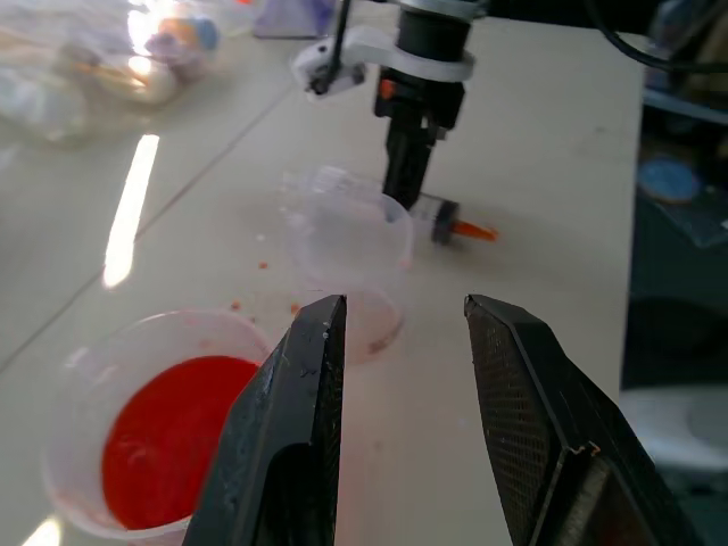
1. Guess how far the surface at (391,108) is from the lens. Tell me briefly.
Around 28.5 centimetres.
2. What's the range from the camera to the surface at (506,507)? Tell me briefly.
About 7.8 centimetres from the camera.
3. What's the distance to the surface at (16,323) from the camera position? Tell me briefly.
Close to 32.9 centimetres.
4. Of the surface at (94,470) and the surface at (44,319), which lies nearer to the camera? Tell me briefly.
That would be the surface at (94,470).
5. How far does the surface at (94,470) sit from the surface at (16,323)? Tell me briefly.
~19.9 centimetres
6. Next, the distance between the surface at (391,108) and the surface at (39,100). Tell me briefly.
Roughly 36.9 centimetres.
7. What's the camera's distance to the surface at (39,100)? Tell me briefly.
The depth is 43.4 centimetres.
